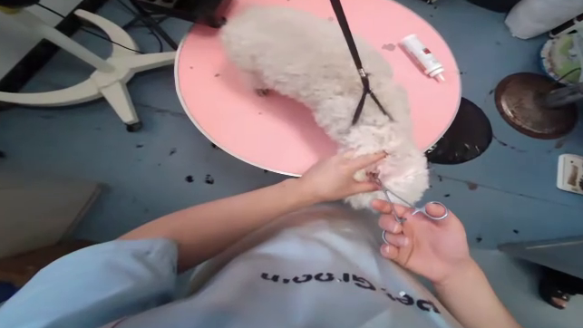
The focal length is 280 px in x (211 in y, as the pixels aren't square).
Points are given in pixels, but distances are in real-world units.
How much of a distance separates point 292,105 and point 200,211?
38.8 centimetres

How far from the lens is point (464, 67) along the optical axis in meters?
1.550

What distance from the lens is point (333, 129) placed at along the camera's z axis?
1.521ft

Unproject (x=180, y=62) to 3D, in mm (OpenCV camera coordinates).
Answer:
(-268, -327, 706)

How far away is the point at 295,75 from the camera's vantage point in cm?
43.0

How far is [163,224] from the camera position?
0.378m

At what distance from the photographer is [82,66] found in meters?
1.430

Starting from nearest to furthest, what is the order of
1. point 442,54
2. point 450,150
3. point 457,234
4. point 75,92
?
point 457,234 < point 442,54 < point 450,150 < point 75,92

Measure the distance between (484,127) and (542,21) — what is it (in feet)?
4.569

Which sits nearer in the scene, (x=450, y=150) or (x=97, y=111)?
(x=450, y=150)

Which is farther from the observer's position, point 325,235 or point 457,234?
point 325,235

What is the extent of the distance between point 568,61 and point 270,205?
2.283 m

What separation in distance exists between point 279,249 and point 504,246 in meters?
1.737

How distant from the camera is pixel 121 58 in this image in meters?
1.433

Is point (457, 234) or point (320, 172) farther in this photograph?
point (320, 172)

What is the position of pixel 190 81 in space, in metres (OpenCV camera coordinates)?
(-0.237, -0.261, 0.701)

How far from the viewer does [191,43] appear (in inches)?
27.75

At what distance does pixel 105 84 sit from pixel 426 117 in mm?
1447

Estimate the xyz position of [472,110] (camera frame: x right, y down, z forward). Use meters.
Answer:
(0.662, -0.247, 0.916)

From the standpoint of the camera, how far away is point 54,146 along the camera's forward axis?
1.612 m

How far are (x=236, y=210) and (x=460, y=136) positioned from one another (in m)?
0.843

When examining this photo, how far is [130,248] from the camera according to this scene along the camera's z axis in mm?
334

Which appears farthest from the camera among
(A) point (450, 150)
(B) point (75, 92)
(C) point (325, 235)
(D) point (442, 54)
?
(B) point (75, 92)
